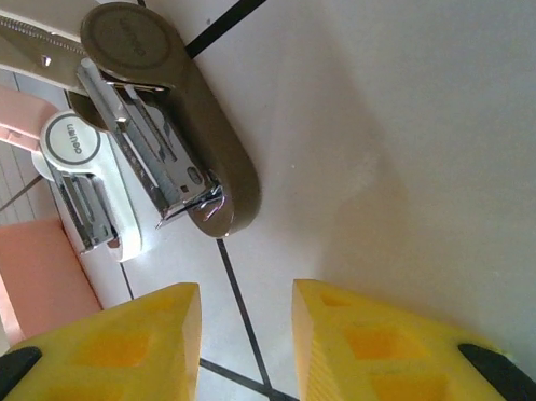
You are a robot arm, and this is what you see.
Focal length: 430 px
Determine if the cream-lidded mini stapler at x=122, y=66 is positioned left of the end effector. (yes/no)
yes
Robot self-check: advance 0.07 m in gripper direction; still short of the cream-lidded mini stapler at x=122, y=66? (yes/no)
no
